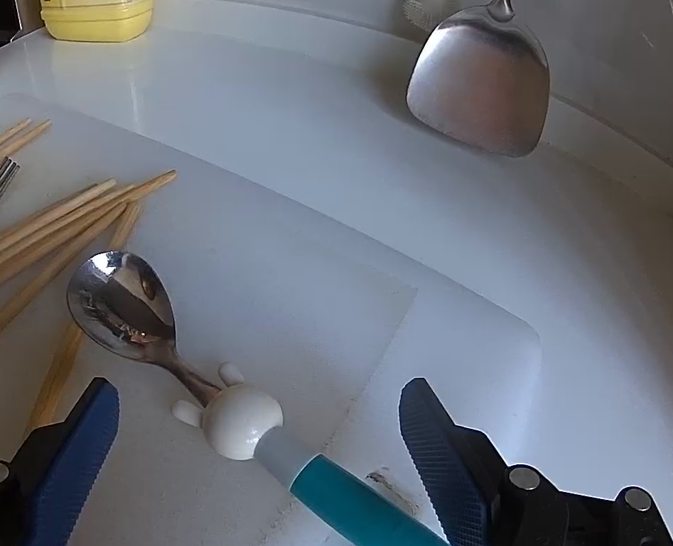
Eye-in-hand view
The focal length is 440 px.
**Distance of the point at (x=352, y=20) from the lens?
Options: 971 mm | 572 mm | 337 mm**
337 mm

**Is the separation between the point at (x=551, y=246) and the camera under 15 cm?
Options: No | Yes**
No

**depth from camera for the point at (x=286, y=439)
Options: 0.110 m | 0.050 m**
0.110 m

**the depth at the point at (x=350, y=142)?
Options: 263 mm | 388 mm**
263 mm

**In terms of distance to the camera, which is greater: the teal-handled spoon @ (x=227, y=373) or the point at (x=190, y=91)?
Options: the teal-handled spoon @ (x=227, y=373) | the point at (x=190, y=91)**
the point at (x=190, y=91)

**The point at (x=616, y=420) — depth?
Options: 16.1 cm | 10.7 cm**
16.1 cm

